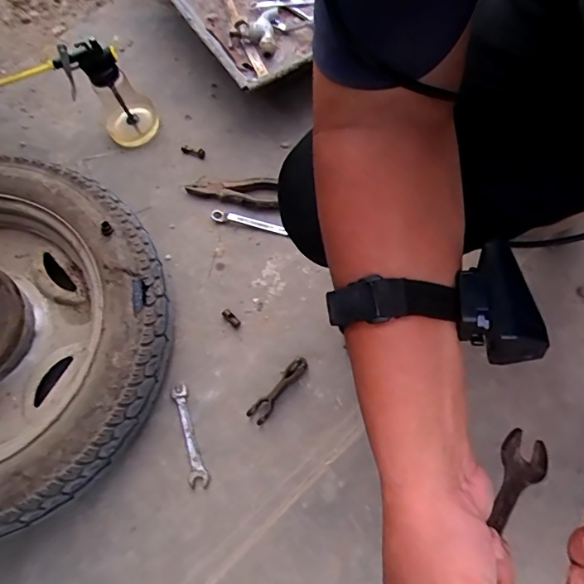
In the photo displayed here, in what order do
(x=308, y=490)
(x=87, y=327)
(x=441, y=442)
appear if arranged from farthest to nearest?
(x=87, y=327) > (x=308, y=490) > (x=441, y=442)

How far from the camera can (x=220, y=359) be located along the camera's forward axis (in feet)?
1.917

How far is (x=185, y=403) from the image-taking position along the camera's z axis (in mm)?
556

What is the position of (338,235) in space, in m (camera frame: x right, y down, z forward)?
(0.028, -0.035, 0.295)

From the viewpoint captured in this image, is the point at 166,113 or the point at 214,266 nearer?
the point at 214,266

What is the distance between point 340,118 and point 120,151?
21.49 inches

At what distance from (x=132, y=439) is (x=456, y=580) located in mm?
381

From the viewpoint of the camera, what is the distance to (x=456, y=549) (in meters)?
0.246

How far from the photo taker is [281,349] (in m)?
0.573

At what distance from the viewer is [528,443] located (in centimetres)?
51.1

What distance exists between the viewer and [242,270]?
2.088 ft

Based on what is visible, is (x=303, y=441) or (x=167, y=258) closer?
(x=303, y=441)

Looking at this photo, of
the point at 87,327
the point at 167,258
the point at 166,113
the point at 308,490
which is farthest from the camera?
the point at 166,113

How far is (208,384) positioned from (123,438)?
0.349ft

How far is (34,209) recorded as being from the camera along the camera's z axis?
1.922 ft

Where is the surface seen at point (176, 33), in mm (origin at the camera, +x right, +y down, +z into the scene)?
(-194, -433, 806)

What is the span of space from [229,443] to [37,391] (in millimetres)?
227

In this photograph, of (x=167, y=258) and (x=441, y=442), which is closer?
(x=441, y=442)

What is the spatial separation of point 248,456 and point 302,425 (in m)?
0.070

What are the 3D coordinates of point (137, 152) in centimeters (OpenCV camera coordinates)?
(-22.9, -20.8, 71.6)

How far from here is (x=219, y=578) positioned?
19.62 inches

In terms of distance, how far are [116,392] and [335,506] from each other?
26.1 centimetres

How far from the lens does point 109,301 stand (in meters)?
0.537
